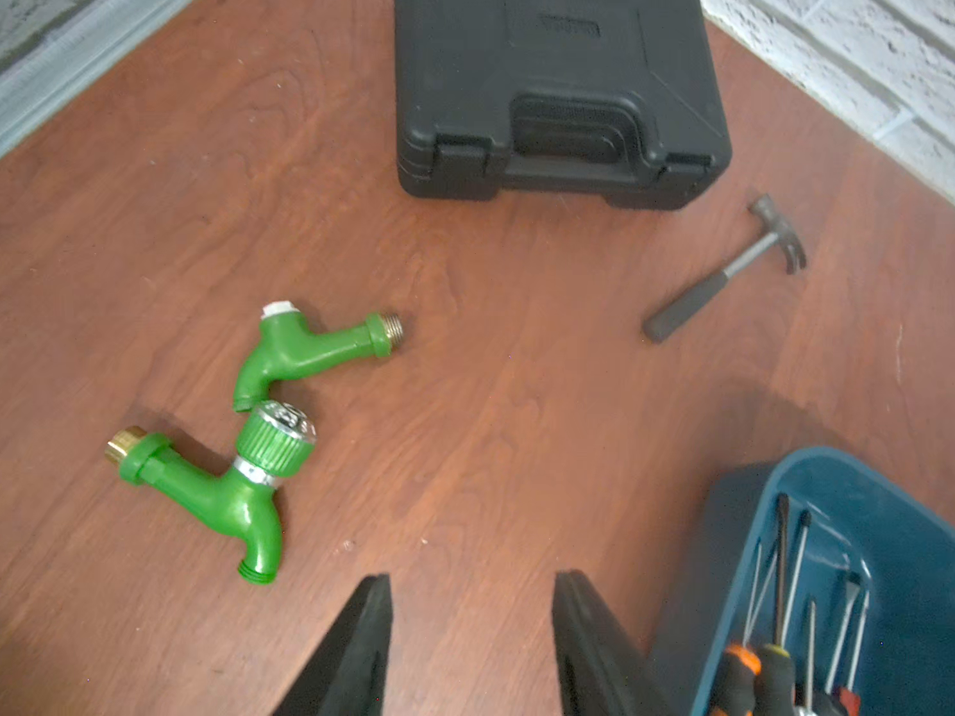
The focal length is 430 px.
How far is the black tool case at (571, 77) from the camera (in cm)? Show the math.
True size ≈ 22.8 cm
Edges: (396, 77), (714, 77)
Size in the image = 714 - 396 = 318 px
Distance from the camera = focal length × true size / size in the image = 430 × 22.8 / 318 = 30.8 cm
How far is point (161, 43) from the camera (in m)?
0.315
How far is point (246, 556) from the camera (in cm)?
23.6
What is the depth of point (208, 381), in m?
0.266
